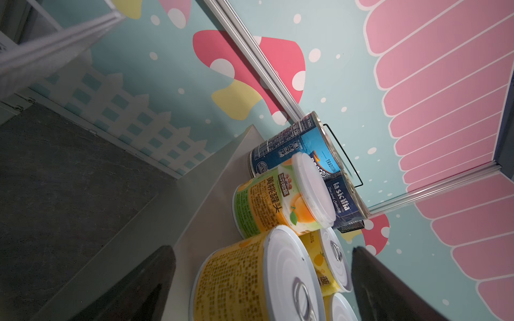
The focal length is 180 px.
gripper lateral delta to the lid at (311, 183) - 4.8 centimetres right
TCP to the lid at (311, 183) along tool axis - 7.3 centimetres
